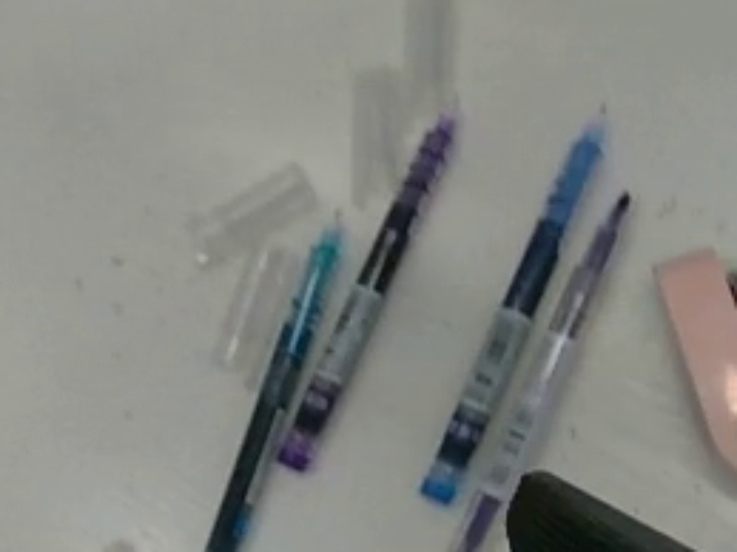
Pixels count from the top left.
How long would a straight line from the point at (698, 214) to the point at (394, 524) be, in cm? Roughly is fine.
12
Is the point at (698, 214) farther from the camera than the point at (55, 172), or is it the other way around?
point at (55, 172)
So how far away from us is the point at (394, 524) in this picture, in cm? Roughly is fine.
32
